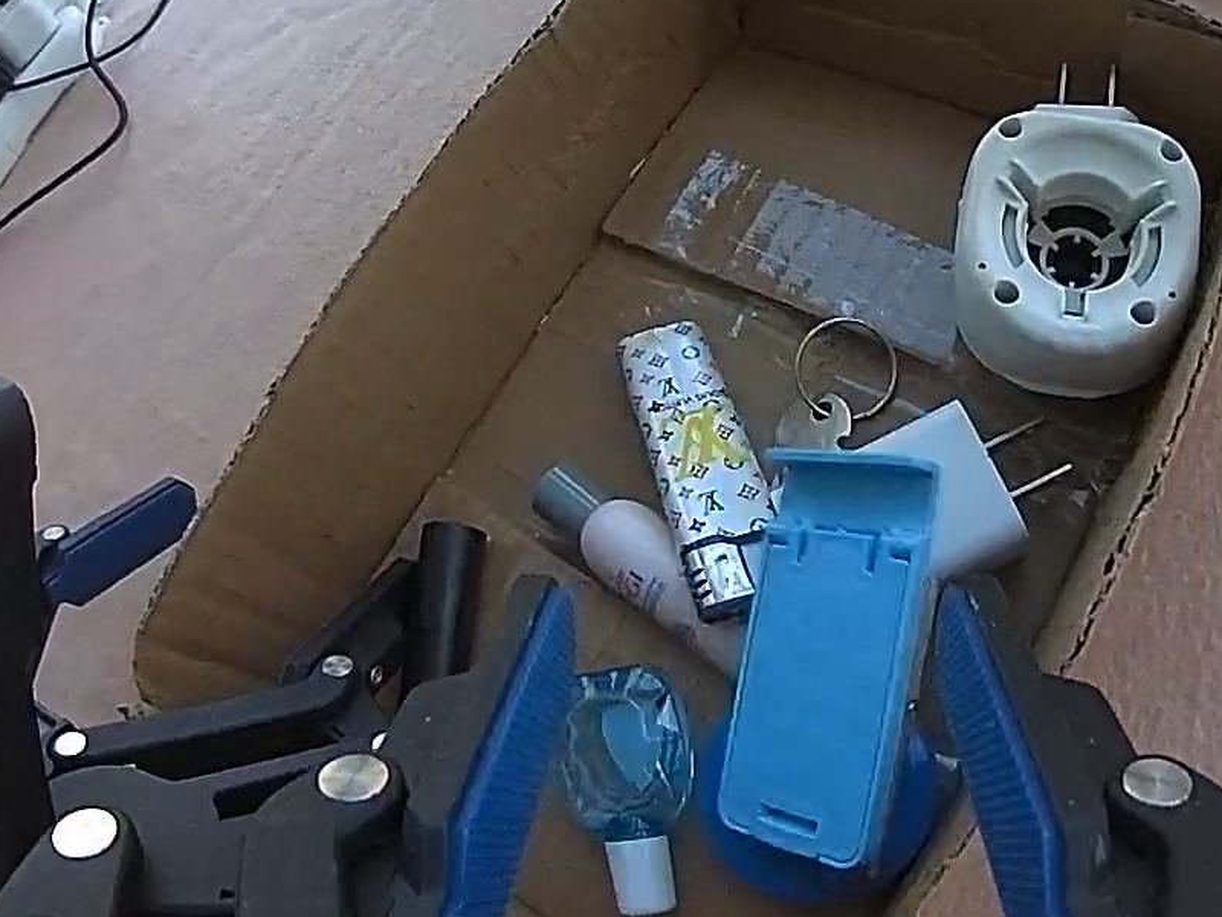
Suppose another picture is butted against this photo's right edge. Is the blue disc nearer that shared border than the opposite edge?
yes
Of the blue disc and the lighter, how many sit further left in the photo than the lighter: one or none?
none
To tow the blue stand seen at (827, 653) toward the nearer side edge of the picture, do you pull it right?
yes
Moving sideways, through which edge could the blue stand seen at (827, 653) leave the frame after the shorter trip: right or left?
right
